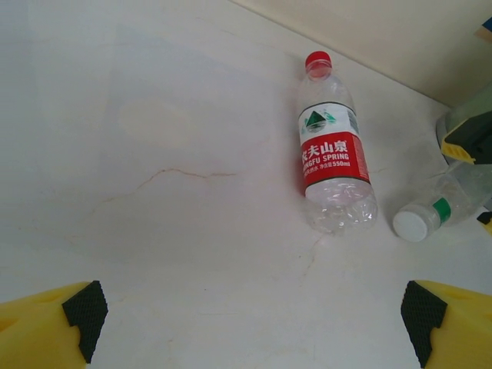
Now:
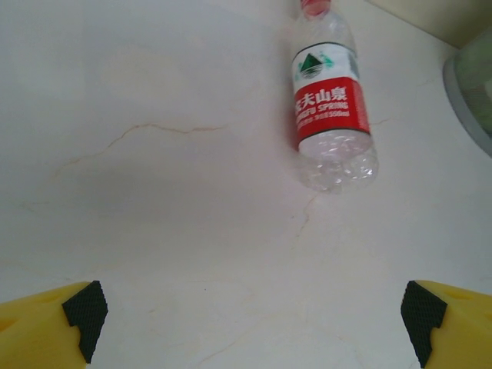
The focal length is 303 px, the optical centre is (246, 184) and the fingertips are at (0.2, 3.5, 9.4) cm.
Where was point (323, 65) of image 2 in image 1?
[326, 121]
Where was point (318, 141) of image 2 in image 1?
[323, 188]
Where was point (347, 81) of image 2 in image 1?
[348, 136]
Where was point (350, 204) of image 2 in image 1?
[353, 247]
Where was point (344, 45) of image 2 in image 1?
[344, 105]
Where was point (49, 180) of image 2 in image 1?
[87, 216]
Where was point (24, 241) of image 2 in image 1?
[63, 270]
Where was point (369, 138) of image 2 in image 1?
[368, 186]
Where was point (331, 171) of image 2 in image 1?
[335, 215]
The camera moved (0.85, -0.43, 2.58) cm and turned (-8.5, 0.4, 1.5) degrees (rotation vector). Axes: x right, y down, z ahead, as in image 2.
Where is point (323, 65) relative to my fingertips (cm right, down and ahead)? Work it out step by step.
In image 1: (326, 121)
Lens distortion: small
Without the rotation = (326, 121) rotated by (8.5, -0.4, -1.5) degrees = (325, 70)
Parallax in y = 70 - 65 = 5 px, too small to triangulate
Depth ≈ 26.4 cm
Right of the camera = (x - centre x) × depth / focal length = (323 - 246) × 26.4 / 303 = 6.7 cm
Down from the camera = (y - centre y) × depth / focal length = (65 - 184) × 26.4 / 303 = -10.4 cm
Offset = (right, down, depth) - fingertips = (6.7, -10.4, 26.4) - (0.2, 3.5, 9.4) = (6.5, -13.9, 17.0) cm
Would closing now pinch that exact spot? no
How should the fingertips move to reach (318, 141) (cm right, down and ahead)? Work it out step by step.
In image 1: (323, 188)
Lens distortion: small
Without the rotation = (323, 188) rotated by (8.5, -0.4, -1.5) degrees = (321, 141)
Parallax in x = 321 - 318 = 3 px, too small to triangulate
Depth ≈ 24.8 cm
Right of the camera = (x - centre x) × depth / focal length = (318 - 246) × 24.8 / 303 = 5.9 cm
Down from the camera = (y - centre y) × depth / focal length = (141 - 184) × 24.8 / 303 = -3.5 cm
Offset = (right, down, depth) - fingertips = (5.9, -3.5, 24.8) - (0.2, 3.5, 9.4) = (5.7, -7.0, 15.4) cm
Would closing now pinch that exact spot? no
